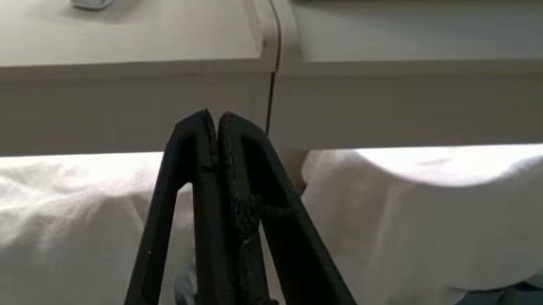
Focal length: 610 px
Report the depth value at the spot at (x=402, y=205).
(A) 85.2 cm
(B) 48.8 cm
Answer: (A)
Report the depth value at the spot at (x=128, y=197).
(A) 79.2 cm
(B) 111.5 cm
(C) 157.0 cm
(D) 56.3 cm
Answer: (A)
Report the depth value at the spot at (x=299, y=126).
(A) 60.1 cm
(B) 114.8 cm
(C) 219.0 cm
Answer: (A)
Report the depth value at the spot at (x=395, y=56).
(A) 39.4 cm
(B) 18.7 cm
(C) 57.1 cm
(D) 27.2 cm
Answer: (C)
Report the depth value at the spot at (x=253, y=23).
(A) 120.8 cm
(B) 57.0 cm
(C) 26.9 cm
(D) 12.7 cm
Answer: (B)
